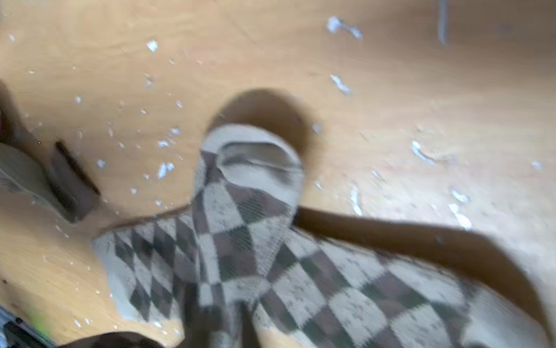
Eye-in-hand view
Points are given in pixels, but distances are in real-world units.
est. distance point (290, 163) to point (543, 339) ... 110 millimetres
camera depth of point (290, 163) ... 183 millimetres
point (517, 107) distance to camera ... 145 millimetres
point (265, 13) to point (517, 107) dist ... 107 millimetres
direct distance point (370, 199)–point (344, 182) ... 13 millimetres
camera-to-point (265, 13) distance ... 171 millimetres
which nearer point (8, 15) vs point (370, 199) ... point (370, 199)
measured depth of point (344, 182) ... 185 millimetres
